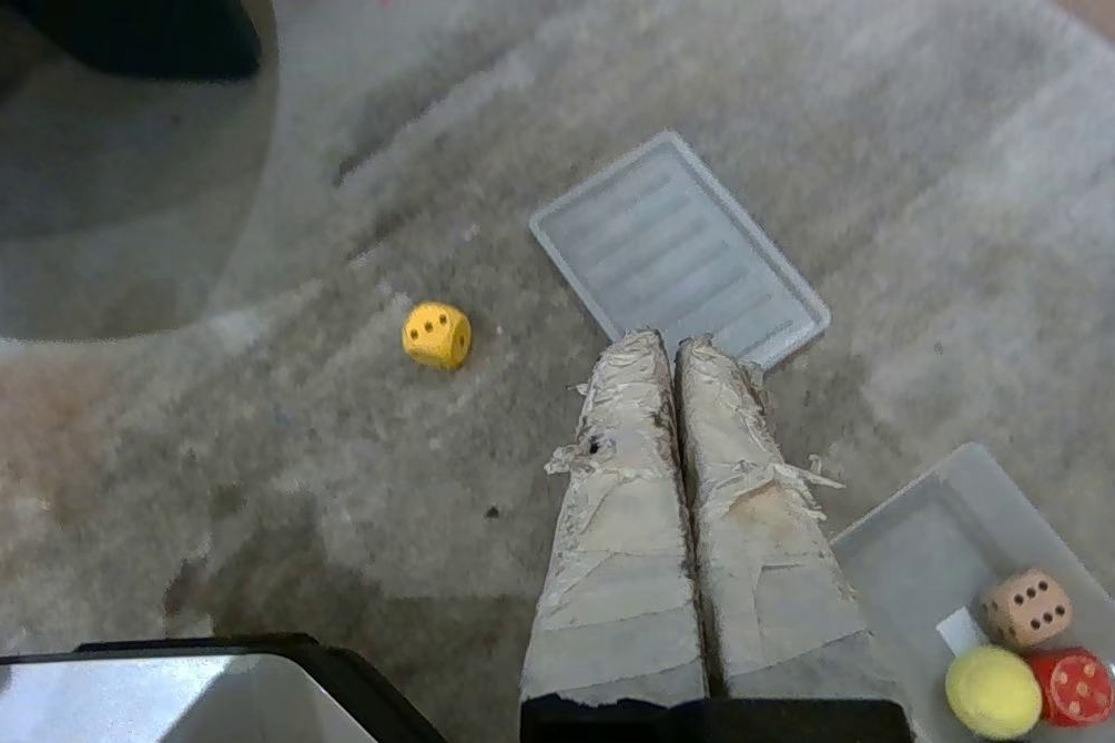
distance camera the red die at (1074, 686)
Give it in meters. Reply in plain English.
The camera is separated from the red die at (1074, 686) by 0.517 m.
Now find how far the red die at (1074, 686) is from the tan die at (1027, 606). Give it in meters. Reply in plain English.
The 3D distance between the tan die at (1027, 606) and the red die at (1074, 686) comes to 0.062 m.
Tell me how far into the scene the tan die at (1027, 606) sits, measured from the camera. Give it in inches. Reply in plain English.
The distance from the camera to the tan die at (1027, 606) is 21.1 in.
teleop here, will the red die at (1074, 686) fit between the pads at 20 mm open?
no
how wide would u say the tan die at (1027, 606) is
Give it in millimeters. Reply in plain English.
The real-world width of the tan die at (1027, 606) is close to 62 mm.
